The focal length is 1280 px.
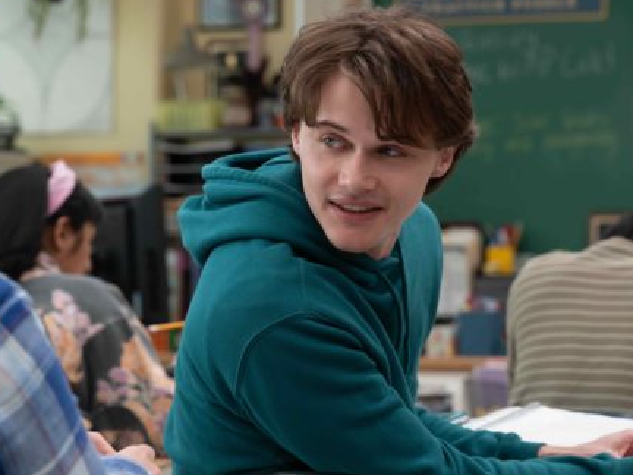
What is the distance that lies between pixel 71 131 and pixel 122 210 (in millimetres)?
3261

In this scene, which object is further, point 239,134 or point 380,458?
point 239,134

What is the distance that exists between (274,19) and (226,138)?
2.22ft

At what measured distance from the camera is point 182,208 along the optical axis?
1.65 meters

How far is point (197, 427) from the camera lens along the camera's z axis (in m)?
1.52

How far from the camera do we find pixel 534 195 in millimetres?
6062

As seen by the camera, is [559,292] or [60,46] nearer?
[559,292]

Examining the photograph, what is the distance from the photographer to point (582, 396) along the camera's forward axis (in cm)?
276

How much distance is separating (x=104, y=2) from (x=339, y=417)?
545 cm

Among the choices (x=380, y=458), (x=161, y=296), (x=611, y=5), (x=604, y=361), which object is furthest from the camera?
(x=611, y=5)

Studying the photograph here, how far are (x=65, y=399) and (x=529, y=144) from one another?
5300 mm

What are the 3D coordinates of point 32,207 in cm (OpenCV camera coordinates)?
(-63, -7, 285)

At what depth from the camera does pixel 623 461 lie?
1.48m

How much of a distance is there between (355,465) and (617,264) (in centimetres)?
151

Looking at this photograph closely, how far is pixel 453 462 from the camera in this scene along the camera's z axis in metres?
1.44

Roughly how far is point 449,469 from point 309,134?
16.2 inches

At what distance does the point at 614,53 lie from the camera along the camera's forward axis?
6.01 meters

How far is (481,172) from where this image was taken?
610 centimetres

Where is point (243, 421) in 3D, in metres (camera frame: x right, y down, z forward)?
(-0.08, 0.21, 1.47)

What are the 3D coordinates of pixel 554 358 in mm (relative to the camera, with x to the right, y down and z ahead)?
(517, 263, 2781)

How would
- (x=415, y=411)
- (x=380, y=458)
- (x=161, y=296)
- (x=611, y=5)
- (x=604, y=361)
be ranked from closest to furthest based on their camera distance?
(x=380, y=458) → (x=415, y=411) → (x=604, y=361) → (x=161, y=296) → (x=611, y=5)

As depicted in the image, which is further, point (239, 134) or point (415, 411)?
point (239, 134)

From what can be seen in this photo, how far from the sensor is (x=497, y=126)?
20.1 feet
